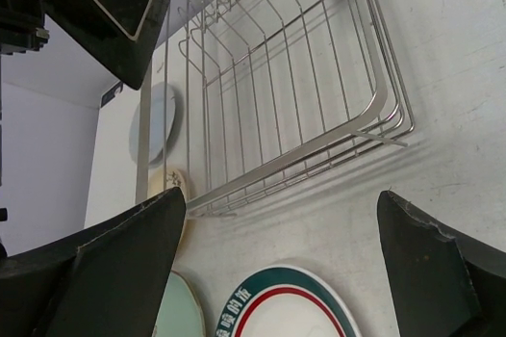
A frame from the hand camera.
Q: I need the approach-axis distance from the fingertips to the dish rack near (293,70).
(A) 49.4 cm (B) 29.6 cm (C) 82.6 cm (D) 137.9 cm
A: (B)
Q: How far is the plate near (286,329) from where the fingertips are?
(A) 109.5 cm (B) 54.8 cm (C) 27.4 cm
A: (C)
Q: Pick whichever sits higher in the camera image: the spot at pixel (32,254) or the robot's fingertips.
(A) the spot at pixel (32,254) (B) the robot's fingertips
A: (B)
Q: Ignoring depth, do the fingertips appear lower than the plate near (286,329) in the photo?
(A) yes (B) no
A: (B)
